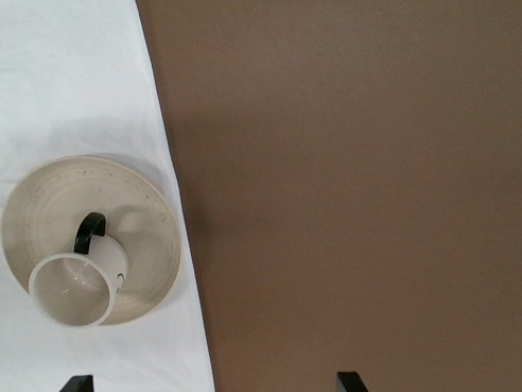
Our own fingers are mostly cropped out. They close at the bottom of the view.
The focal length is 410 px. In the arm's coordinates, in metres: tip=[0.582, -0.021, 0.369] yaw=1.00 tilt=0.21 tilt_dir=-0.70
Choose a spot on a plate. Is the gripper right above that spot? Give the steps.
Plate: pixel (48, 203)
Going straight down, the gripper lands at: (239, 184)
Error right in the image ≈ -0.244 m
Error up in the image ≈ -0.020 m
Image right, in the arm's axes = (cos(yaw), sin(yaw)) = (cos(1.00), sin(1.00)) = (0.540, 0.841)
Image up, in the arm's axes = (-sin(yaw), cos(yaw)) = (-0.841, 0.540)
Move = error right · image right + error up · image up = -0.244 · (0.540, 0.841) + (-0.020) · (-0.841, 0.540) = (-0.115, -0.216) m
New position = tip + move = (0.582, -0.021) + (-0.115, -0.216) = (0.467, -0.237) m
Distance to move = √((-0.115)² + (-0.216)²) = 0.245 m
Lined up (within 0.02 m)? 0.245 ≥ 0.02, so no
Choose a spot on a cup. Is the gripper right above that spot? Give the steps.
Cup: pixel (74, 287)
Going straight down, the gripper lands at: (239, 184)
Error right in the image ≈ -0.224 m
Error up in the image ≈ -0.137 m
Image right, in the arm's axes = (cos(yaw), sin(yaw)) = (cos(1.00), sin(1.00)) = (0.540, 0.841)
Image up, in the arm's axes = (-sin(yaw), cos(yaw)) = (-0.841, 0.540)
Move = error right · image right + error up · image up = -0.224 · (0.540, 0.841) + (-0.137) · (-0.841, 0.540) = (-0.006, -0.262) m
New position = tip + move = (0.582, -0.021) + (-0.006, -0.262) = (0.576, -0.283) m
Distance to move = √((-0.006)² + (-0.262)²) = 0.262 m
Lined up (within 0.02 m)? 0.262 ≥ 0.02, so no
